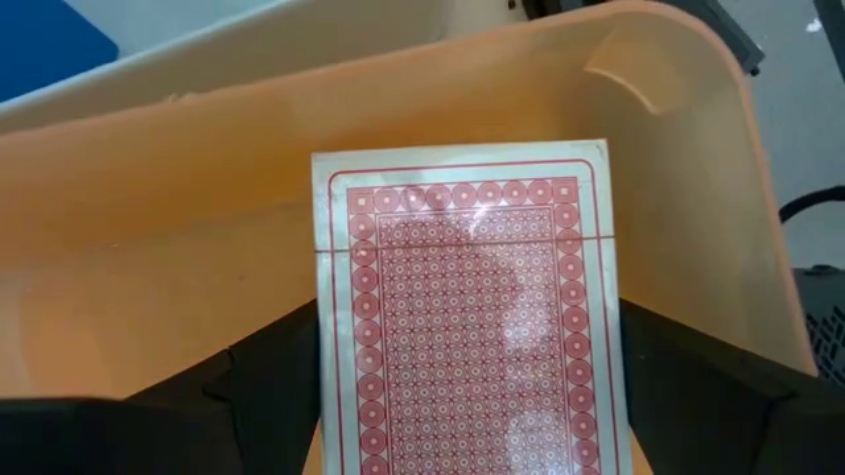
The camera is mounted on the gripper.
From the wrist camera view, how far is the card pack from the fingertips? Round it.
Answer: roughly 2 cm
